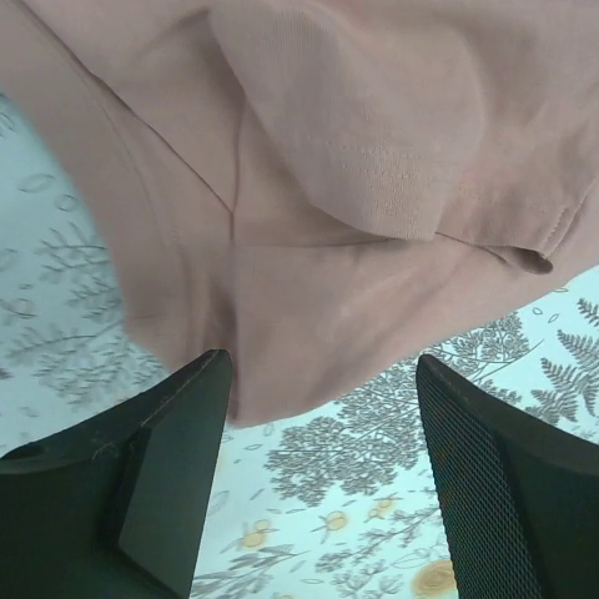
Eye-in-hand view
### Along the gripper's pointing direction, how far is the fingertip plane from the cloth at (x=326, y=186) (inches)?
~1.8in

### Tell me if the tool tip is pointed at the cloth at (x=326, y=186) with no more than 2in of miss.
yes

